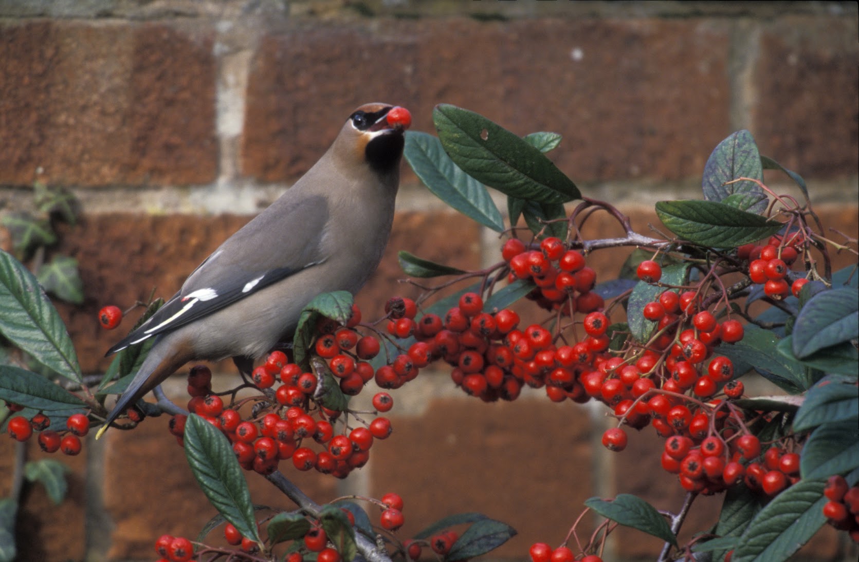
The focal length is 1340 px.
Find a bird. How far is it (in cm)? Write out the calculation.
Pixel: (281, 257)
Opposite edges: (96, 435), (410, 121)
Apparent size = √((410 - 96)² + (435 - 121)²) = 444 px
Actual size ≈ 18.0 cm
Distance = focal length · actual size / apparent size = 1340 · 18.0 / 444 = 54.3 cm
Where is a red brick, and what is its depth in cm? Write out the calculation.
Pixel: (504, 87)
Opposite edges: (249, 87), (727, 90)
Apparent size = √((727 - 249)² + (90 - 87)²) = 478 px
Actual size ≈ 23.3 cm
Distance = focal length · actual size / apparent size = 1340 · 23.3 / 478 = 65.3 cm
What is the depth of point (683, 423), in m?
0.414
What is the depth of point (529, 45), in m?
0.652
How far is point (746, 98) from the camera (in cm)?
65.8
